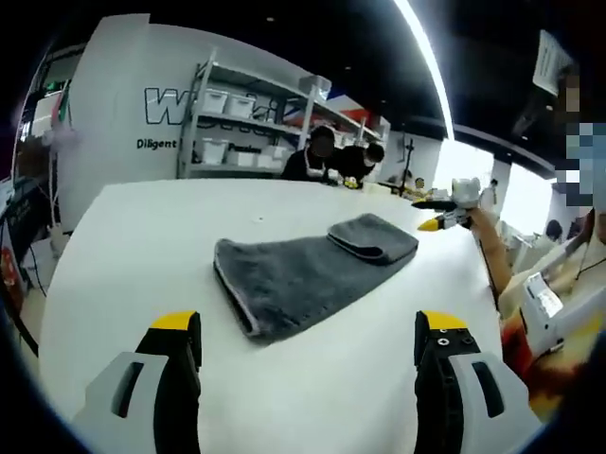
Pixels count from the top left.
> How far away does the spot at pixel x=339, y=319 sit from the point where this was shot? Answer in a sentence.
The distance between the lens and the spot at pixel x=339, y=319 is 22.4 cm.
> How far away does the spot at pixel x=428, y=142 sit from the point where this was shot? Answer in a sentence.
The distance between the lens and the spot at pixel x=428, y=142 is 514.4 cm.
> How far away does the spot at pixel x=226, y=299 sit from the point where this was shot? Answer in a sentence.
The distance between the lens and the spot at pixel x=226, y=299 is 21.6 cm.
